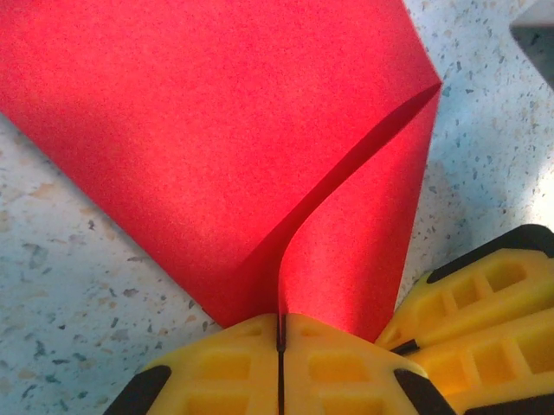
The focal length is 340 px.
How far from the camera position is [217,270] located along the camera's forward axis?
0.08m

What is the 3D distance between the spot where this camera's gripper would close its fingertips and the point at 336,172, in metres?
0.05

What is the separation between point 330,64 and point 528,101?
0.326 ft

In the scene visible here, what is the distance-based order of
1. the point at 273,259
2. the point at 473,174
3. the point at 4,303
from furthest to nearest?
1. the point at 473,174
2. the point at 273,259
3. the point at 4,303

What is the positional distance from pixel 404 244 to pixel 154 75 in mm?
89

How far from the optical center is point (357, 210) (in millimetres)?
99

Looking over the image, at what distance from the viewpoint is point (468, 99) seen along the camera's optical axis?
0.12 m

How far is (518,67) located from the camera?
12.7 cm

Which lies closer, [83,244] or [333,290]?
[83,244]

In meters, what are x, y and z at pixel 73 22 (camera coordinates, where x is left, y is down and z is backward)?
(0.037, -0.034, -0.061)

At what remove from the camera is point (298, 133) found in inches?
3.40

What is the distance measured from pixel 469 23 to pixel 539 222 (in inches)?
3.86

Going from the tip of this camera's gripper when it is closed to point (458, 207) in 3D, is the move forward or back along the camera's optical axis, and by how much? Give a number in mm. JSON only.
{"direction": "forward", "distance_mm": 31}

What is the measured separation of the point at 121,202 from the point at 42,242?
0.02 metres

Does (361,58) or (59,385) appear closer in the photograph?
(59,385)

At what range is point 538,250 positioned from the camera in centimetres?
9.4

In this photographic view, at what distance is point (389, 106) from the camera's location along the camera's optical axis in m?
0.10

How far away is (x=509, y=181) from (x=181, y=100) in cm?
13.4

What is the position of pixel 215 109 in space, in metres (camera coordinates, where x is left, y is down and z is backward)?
(0.014, -0.022, -0.076)

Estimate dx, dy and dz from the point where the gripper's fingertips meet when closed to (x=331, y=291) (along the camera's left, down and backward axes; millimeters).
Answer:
(-15, -9, -6)

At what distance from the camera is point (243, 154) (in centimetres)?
8.0

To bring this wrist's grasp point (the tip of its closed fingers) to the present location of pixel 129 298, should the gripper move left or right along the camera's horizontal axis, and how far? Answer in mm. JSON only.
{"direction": "left", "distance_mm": 34}

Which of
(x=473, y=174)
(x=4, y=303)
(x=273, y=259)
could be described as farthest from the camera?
(x=473, y=174)

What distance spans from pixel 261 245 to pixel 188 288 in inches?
0.81

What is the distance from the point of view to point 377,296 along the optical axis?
0.11 m

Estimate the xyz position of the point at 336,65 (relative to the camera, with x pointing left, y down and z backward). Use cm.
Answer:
(-1.6, -3.7, -8.9)

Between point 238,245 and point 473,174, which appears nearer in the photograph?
point 238,245
